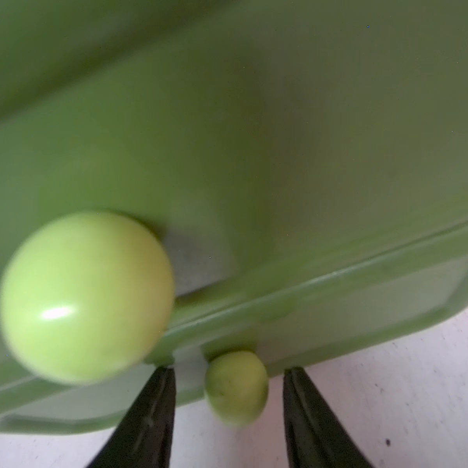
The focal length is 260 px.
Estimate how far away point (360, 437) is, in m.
0.111
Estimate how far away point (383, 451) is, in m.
0.106
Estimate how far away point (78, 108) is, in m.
0.036
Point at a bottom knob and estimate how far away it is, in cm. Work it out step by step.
Position in the image: (236, 390)
Edge pixels: (204, 388), (268, 388)
Apparent span = 268 - 204 = 64 px
True span ~ 2.3 cm
Depth = focal length * true span / apparent span = 260 * 2.3 / 64 = 9.3 cm
